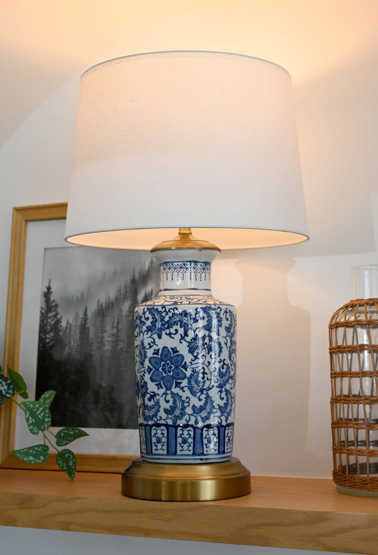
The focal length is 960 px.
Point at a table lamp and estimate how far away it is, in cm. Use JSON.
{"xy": [198, 191], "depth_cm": 121.1}
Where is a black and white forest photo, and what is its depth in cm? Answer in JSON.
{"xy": [92, 333], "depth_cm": 159.2}
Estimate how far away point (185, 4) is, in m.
1.59
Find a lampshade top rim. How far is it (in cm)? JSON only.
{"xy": [180, 51], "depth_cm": 124.8}
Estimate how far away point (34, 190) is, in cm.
169.6
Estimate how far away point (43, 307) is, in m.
1.64
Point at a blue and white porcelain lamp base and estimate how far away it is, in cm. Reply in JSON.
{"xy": [186, 383], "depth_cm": 127.0}
